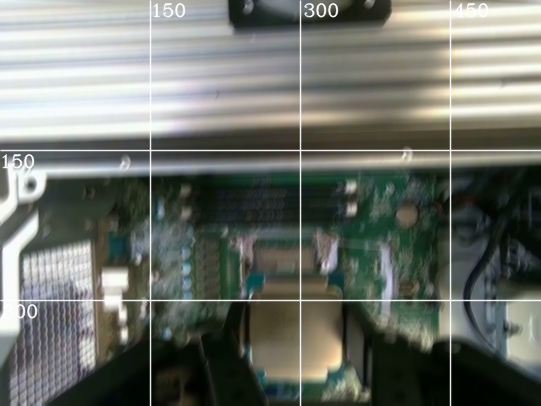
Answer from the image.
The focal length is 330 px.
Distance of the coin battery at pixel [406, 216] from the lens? 306mm
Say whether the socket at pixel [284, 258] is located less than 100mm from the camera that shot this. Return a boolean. false
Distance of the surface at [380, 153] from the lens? 161mm
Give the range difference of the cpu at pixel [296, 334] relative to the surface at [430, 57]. -196mm
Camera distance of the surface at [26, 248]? 187mm
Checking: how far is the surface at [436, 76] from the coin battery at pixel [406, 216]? 147mm
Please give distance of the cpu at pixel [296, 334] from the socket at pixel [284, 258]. 173mm
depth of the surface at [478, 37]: 329mm
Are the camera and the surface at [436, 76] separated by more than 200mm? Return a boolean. true
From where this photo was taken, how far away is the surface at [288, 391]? 310mm
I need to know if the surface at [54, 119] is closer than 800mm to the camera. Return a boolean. true
